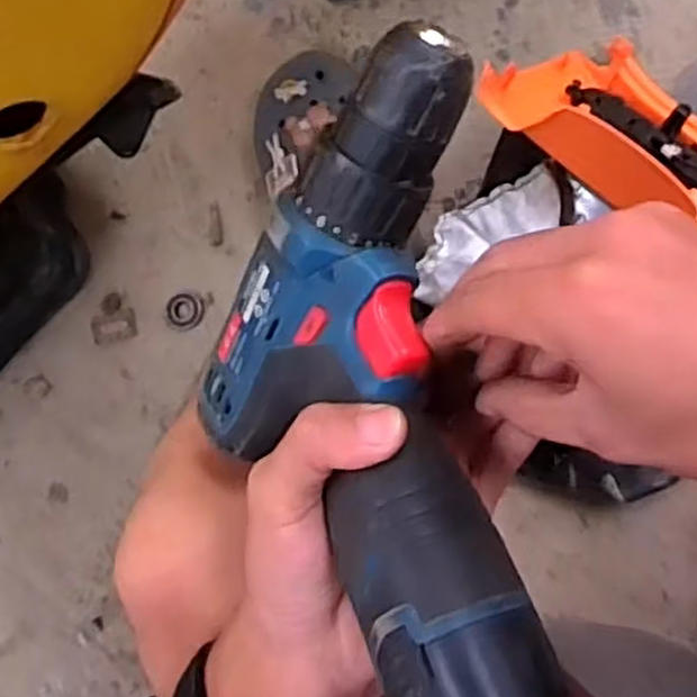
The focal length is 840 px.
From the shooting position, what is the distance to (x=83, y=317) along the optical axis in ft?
2.63

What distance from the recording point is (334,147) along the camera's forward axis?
0.29m

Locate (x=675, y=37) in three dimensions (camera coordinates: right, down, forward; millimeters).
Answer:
(287, -273, 719)

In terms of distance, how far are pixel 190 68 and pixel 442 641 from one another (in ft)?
2.25

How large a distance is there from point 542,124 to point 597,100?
10.5cm

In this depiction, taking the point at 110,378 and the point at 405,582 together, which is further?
the point at 110,378

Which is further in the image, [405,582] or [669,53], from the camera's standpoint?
[669,53]

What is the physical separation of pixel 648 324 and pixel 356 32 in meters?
0.64

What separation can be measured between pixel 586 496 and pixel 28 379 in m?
0.52

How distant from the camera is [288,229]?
0.30 meters

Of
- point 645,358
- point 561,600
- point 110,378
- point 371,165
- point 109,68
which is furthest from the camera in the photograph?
point 110,378

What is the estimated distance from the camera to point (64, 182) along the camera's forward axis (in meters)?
0.81

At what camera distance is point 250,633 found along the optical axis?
31.2cm

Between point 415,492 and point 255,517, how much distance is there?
5.9 cm

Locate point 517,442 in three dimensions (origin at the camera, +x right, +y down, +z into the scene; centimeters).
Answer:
(6.2, 3.5, 30.8)

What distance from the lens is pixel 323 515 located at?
0.941 feet

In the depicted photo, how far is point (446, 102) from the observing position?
0.27 metres

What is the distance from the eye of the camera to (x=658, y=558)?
0.70m

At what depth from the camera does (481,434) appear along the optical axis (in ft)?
1.03

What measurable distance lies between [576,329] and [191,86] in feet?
2.20

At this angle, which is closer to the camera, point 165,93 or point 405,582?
point 405,582

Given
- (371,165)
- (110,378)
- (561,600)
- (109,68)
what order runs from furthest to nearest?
(110,378) → (561,600) → (109,68) → (371,165)

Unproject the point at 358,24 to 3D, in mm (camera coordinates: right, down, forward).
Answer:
(10, -303, 780)
